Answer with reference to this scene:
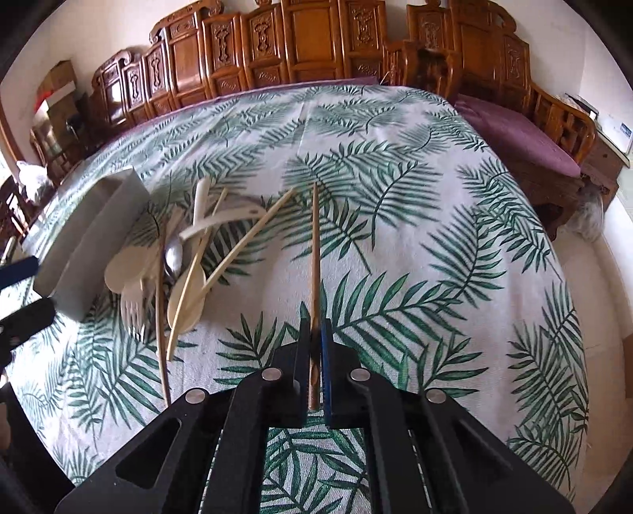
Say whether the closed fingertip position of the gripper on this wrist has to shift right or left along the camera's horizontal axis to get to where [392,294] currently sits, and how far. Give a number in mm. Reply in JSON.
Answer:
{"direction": "right", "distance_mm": 53}

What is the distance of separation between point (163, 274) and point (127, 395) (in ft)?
0.365

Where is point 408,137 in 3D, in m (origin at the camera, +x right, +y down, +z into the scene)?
(0.131, -0.182, 0.290)

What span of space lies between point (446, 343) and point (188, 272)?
20.0 centimetres

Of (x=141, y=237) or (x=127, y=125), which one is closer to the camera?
(x=141, y=237)

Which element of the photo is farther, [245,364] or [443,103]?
[443,103]

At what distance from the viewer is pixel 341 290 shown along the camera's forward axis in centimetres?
17.0

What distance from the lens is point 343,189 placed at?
232 millimetres

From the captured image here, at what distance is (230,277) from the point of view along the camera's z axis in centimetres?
18.6

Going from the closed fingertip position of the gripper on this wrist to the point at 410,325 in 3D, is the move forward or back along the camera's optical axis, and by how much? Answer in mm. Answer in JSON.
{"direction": "forward", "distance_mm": 20}

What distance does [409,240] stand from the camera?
0.621 feet

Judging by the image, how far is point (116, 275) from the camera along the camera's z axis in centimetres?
17.1

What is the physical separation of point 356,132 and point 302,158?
0.330 ft

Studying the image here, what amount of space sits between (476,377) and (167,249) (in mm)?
264

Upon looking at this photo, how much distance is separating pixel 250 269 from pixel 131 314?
110 millimetres

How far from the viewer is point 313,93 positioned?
43.8 centimetres

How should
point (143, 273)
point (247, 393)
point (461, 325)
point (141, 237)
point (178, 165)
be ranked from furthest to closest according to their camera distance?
point (178, 165) → point (141, 237) → point (143, 273) → point (461, 325) → point (247, 393)

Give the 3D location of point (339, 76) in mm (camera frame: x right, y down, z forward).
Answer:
(113, -891, 877)

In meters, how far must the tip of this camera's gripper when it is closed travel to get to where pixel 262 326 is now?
0.049

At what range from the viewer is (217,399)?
0.232 ft

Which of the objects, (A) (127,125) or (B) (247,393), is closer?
(B) (247,393)

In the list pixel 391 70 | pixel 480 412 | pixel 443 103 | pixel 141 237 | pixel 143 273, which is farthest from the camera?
pixel 391 70

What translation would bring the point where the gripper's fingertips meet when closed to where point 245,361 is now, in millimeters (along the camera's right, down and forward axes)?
(-47, 25, 18)

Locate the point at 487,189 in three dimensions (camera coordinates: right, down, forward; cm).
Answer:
(20.0, -9.1, 22.2)

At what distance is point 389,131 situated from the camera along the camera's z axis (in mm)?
304

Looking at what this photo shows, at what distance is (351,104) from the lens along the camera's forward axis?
1.243 ft

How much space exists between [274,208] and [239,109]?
386 millimetres
